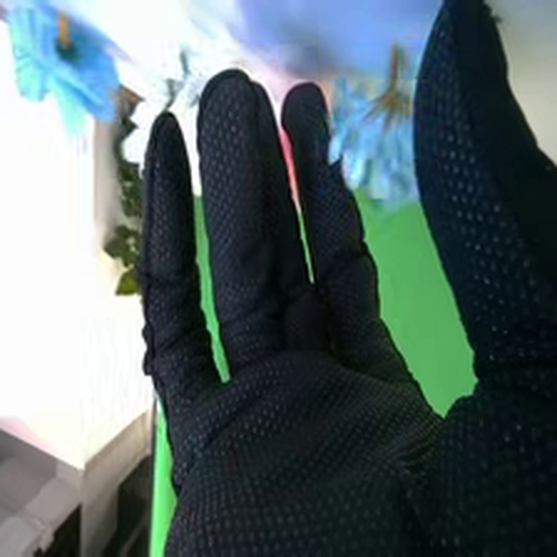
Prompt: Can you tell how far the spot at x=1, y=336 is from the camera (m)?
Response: 2.980m.

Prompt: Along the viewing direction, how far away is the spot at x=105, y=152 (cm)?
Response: 292.5cm.

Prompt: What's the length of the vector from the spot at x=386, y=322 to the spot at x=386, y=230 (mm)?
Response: 146mm.

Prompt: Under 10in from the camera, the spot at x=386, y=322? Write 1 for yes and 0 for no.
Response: 0

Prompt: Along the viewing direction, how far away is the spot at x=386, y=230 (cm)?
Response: 78.1cm.

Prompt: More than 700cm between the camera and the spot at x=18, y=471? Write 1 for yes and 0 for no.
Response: 0

